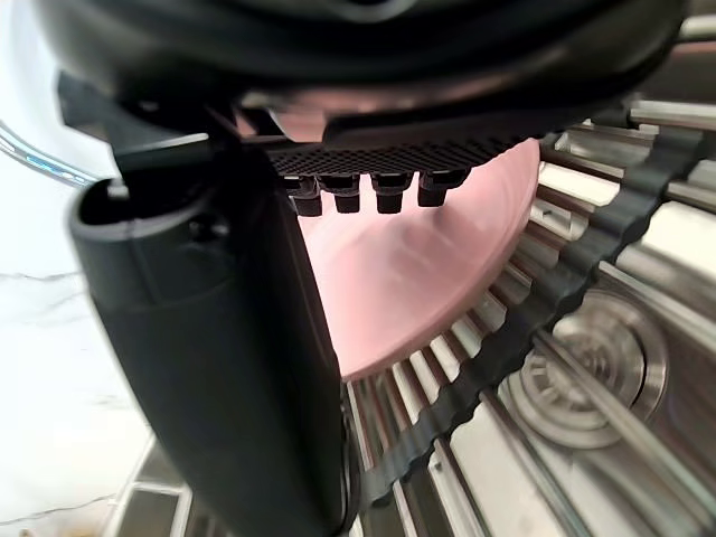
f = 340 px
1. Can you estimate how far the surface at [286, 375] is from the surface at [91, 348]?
56.4 cm
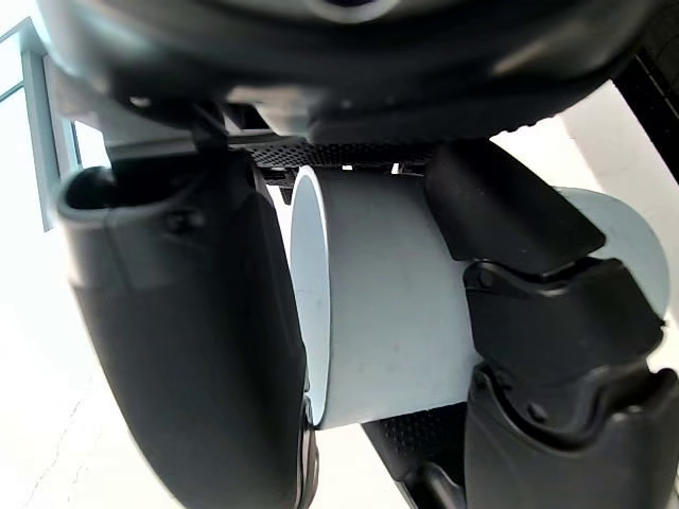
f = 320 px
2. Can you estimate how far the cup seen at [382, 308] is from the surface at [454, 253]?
2.2 cm
